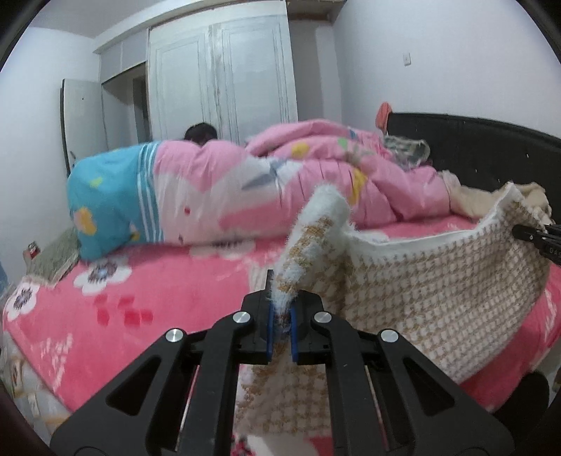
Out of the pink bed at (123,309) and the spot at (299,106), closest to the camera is the pink bed at (123,309).
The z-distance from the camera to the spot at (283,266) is 10 cm.
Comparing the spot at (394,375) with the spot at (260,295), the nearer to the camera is the spot at (394,375).
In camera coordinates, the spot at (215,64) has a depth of 168 cm.
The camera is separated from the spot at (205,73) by 171 cm.
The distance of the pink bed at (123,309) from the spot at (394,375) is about 49 cm.
